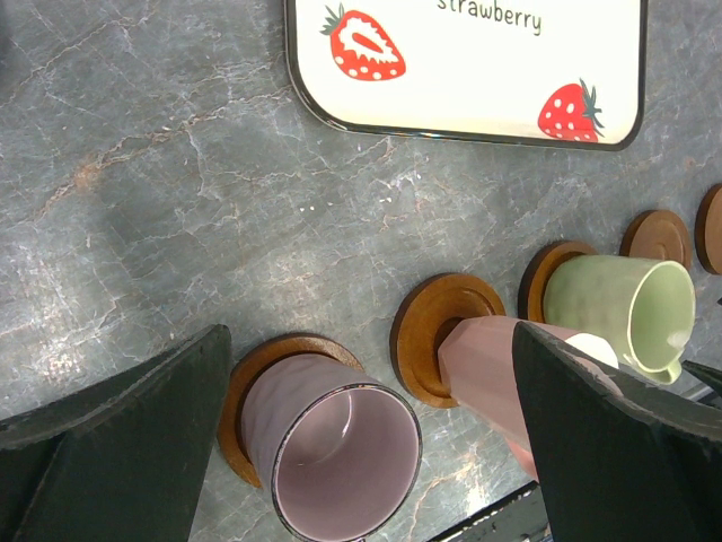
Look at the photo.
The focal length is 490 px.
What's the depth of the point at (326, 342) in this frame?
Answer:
0.340 m
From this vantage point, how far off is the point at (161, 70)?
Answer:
0.288 m
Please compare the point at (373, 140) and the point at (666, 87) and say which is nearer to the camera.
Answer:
the point at (373, 140)
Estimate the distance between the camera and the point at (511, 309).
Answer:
0.426 m
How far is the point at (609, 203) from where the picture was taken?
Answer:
0.473 m
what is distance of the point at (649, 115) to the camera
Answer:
0.488 m
